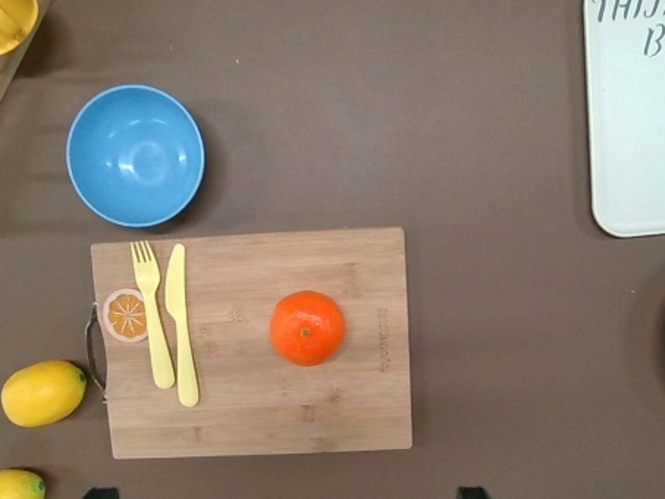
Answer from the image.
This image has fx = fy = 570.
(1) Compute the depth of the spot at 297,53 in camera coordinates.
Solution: 594 mm
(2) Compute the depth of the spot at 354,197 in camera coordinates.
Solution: 600 mm
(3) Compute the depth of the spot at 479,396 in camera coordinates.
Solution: 607 mm
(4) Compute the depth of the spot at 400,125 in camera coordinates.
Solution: 595 mm
